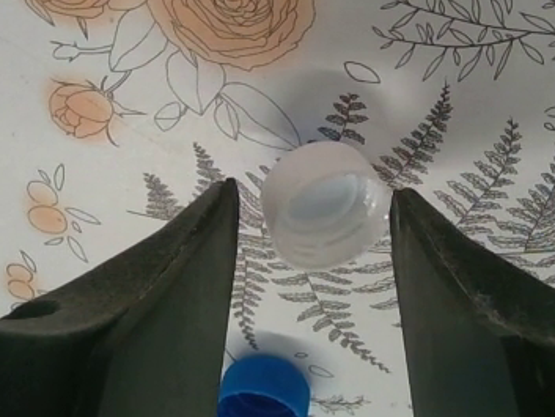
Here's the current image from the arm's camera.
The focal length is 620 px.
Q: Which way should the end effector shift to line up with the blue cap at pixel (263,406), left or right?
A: From what I can see, left.
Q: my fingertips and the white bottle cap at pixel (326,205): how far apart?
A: Close to 0.4 centimetres.
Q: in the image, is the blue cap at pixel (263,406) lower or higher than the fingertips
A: The blue cap at pixel (263,406) is lower in the image.
